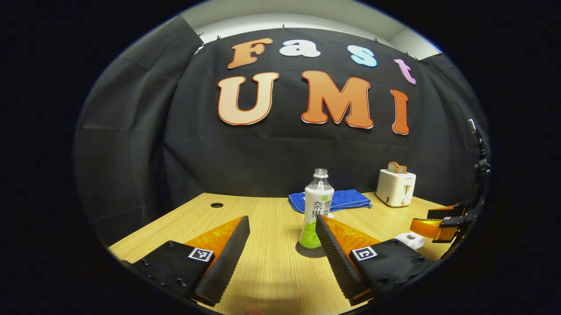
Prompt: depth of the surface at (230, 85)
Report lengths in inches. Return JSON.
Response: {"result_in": 23.1}

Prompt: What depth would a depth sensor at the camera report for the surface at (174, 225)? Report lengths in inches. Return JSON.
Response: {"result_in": 11.9}

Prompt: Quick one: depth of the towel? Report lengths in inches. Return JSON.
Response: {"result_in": 20.4}

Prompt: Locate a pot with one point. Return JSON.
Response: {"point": null}

